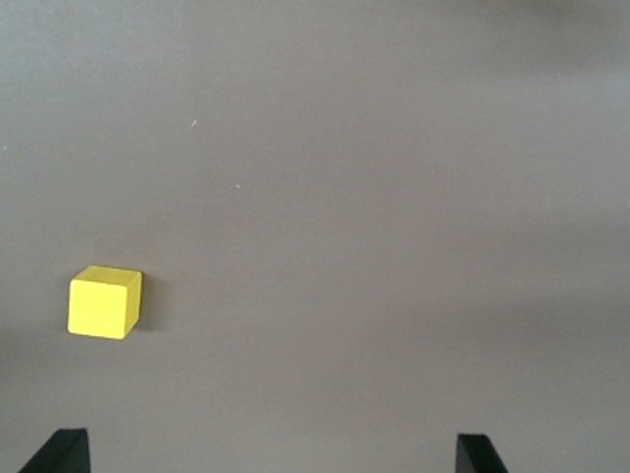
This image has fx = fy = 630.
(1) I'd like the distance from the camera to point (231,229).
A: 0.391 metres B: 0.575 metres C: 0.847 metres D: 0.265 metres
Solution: B
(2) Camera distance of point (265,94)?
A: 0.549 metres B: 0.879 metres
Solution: A
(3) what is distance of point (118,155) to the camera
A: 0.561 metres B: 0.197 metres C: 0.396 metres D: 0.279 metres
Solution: A
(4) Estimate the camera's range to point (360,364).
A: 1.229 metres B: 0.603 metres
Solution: B
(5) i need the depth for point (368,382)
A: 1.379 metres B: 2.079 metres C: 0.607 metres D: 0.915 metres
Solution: C
